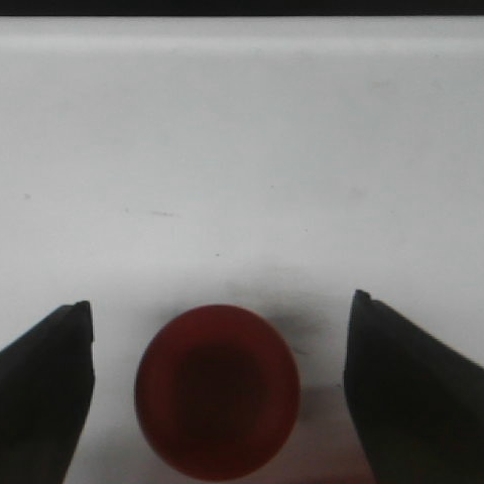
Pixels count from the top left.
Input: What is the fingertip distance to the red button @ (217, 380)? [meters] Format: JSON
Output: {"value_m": 0.007}
